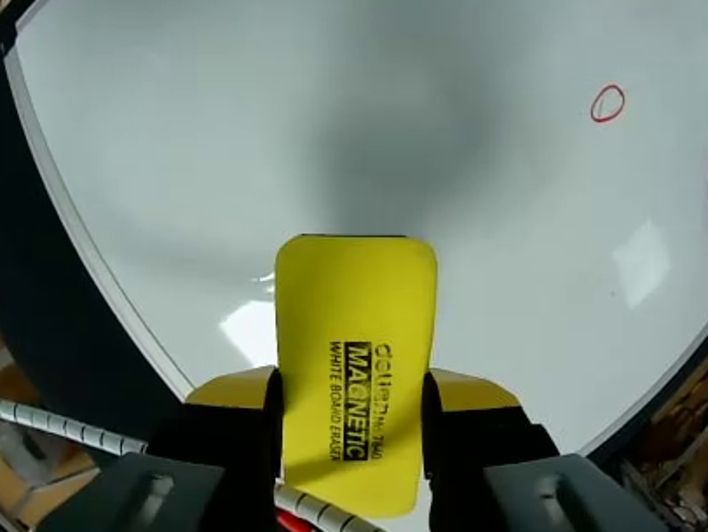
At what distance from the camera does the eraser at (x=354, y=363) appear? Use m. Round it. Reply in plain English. Looking through the camera, the eraser at (x=354, y=363) is about 0.11 m away.
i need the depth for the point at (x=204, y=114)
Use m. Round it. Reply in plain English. In camera coordinates, the point at (x=204, y=114) has a depth of 0.18 m.
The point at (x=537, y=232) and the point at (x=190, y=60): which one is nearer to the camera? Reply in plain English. Weighing the point at (x=537, y=232) against the point at (x=190, y=60) for camera distance, the nearer is the point at (x=190, y=60).
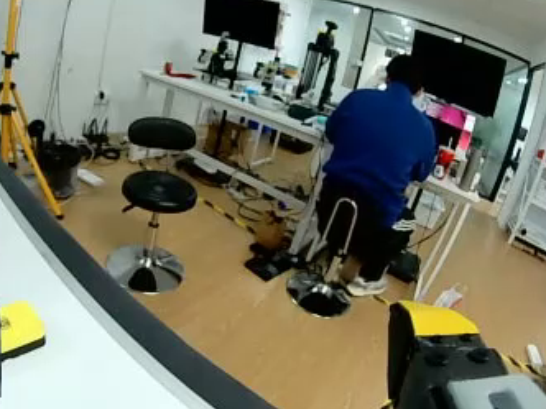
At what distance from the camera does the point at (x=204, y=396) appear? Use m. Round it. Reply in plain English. Looking through the camera, the point at (x=204, y=396) is about 0.31 m away.
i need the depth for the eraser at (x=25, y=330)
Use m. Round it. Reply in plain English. In camera coordinates, the eraser at (x=25, y=330) has a depth of 0.26 m.
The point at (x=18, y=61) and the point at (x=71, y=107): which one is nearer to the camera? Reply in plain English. Weighing the point at (x=18, y=61) against the point at (x=71, y=107) for camera distance, the nearer is the point at (x=18, y=61).
